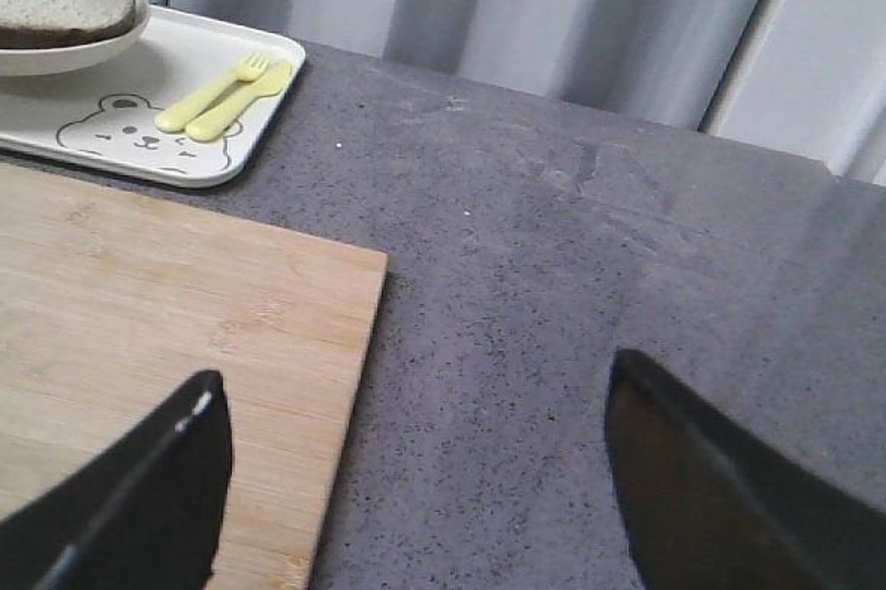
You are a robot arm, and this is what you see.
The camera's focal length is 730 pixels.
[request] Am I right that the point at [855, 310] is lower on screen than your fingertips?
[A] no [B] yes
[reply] A
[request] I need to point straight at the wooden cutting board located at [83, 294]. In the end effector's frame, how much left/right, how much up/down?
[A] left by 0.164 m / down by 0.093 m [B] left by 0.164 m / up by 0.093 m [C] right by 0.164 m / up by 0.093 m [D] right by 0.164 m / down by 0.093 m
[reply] A
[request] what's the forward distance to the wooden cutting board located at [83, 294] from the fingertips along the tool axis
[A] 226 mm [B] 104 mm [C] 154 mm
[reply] A
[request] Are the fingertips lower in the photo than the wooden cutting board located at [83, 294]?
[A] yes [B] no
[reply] A
